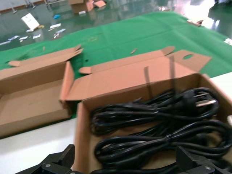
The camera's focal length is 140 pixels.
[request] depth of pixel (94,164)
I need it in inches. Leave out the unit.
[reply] 9.1
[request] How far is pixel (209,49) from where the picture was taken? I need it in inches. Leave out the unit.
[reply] 17.0
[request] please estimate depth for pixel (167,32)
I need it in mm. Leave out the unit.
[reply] 563
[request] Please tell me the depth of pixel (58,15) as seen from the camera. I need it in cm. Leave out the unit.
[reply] 408.1
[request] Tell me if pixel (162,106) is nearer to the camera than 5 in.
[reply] no
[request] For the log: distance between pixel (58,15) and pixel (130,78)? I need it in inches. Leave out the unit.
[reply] 181.9
